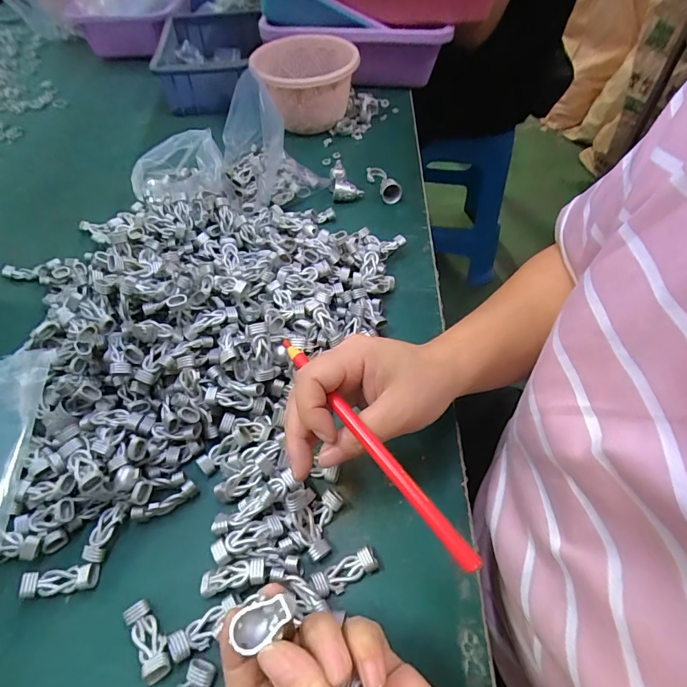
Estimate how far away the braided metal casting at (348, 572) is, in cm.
27.9
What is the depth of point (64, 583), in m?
0.27
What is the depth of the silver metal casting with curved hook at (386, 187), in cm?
53.8
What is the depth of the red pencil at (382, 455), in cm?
24.4
